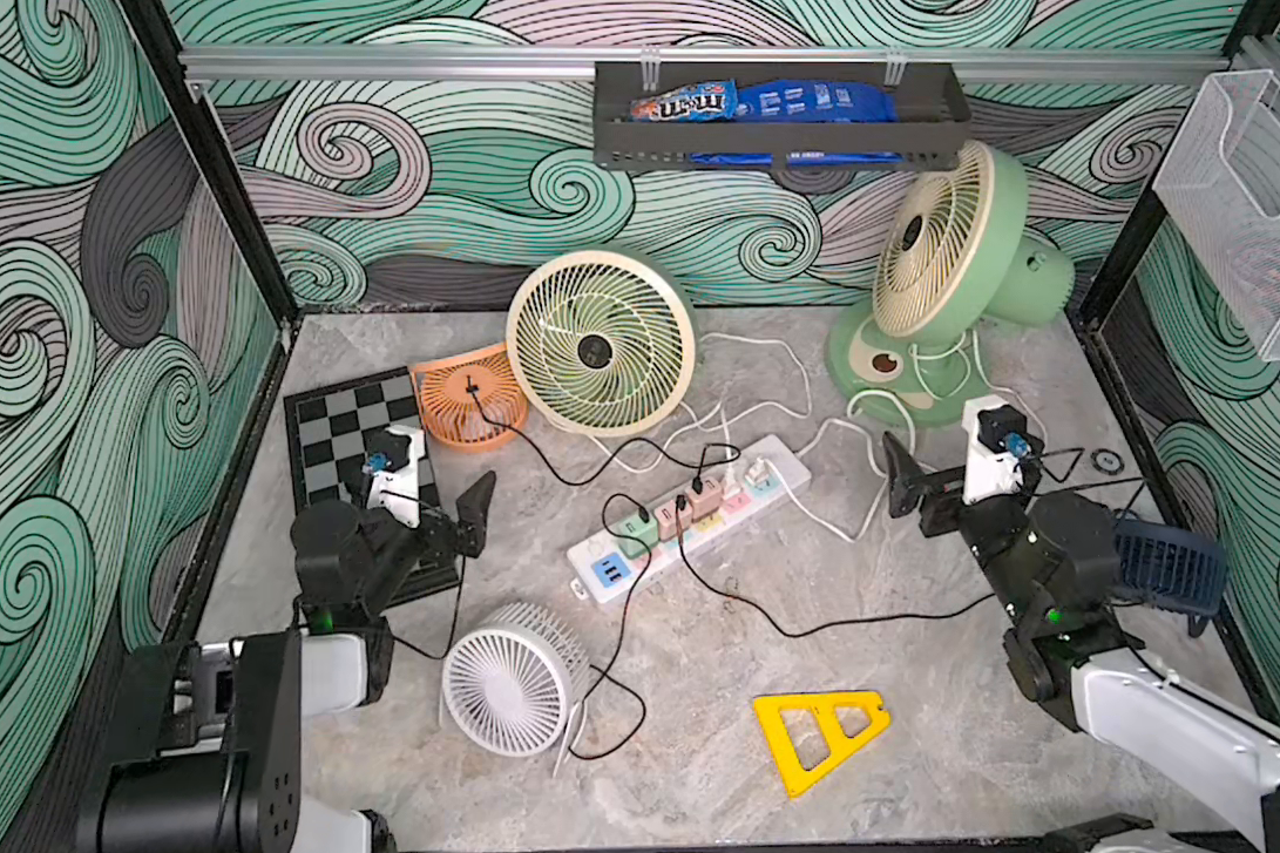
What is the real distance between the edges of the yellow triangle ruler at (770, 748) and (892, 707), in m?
0.13
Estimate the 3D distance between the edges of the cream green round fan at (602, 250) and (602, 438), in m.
0.23
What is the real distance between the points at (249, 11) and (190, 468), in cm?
53.7
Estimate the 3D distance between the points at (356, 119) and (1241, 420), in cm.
110.1
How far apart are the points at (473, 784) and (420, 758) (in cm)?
6.0
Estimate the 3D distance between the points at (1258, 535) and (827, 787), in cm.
56.4
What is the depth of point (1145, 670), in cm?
59.6
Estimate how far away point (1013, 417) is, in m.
0.70
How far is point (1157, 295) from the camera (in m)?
1.13
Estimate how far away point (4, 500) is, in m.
0.74
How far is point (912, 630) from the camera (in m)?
0.92
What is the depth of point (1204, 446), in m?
1.05
